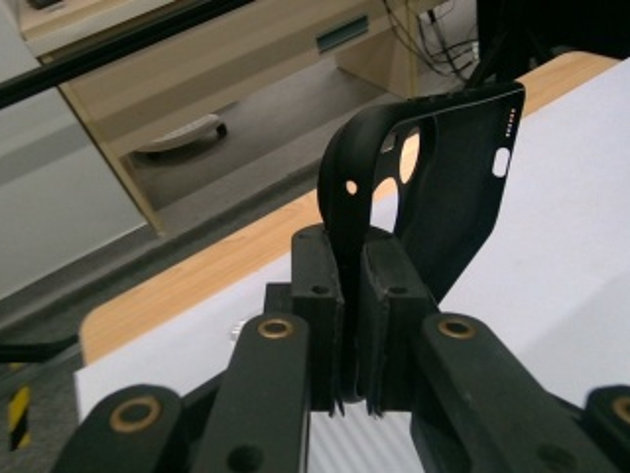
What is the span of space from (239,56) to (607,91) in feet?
3.58

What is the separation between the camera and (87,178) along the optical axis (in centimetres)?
129.2

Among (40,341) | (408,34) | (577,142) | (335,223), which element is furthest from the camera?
(408,34)

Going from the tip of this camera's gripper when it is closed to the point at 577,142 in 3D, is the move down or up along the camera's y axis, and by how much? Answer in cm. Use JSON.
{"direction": "up", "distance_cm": 11.2}

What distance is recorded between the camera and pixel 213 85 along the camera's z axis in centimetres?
136.9

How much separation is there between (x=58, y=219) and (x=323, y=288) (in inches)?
58.20

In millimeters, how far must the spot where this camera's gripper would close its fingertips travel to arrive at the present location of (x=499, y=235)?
348

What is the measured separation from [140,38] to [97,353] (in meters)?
0.74

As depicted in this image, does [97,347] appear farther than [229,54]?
No

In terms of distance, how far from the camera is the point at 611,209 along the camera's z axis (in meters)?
0.41

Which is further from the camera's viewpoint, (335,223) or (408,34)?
(408,34)

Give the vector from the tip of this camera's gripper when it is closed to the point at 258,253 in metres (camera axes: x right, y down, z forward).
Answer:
(-0.071, 0.012, 0.381)

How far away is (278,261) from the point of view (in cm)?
45.3

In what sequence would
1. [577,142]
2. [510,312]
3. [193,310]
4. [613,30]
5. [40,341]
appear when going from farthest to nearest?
[40,341] > [613,30] > [577,142] > [193,310] > [510,312]

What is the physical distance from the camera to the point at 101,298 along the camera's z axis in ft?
4.55

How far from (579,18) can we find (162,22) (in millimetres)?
1110

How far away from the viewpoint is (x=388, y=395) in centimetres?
8.1

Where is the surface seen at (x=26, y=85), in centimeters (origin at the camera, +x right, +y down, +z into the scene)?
(-59.1, -30.9, 84.5)

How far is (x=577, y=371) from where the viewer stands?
12.40 inches

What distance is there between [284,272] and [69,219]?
1174 mm

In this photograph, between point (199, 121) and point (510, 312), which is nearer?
point (510, 312)

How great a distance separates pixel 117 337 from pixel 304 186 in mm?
1167

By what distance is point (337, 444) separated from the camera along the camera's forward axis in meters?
0.31

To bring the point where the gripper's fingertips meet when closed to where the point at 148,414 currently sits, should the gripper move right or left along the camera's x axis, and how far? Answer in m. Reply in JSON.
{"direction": "left", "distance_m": 0.027}

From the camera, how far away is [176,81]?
130.1cm

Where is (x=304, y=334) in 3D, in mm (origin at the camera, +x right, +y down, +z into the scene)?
(-2, 16, 70)

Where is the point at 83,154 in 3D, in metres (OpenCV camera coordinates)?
(-0.694, -0.245, 1.247)
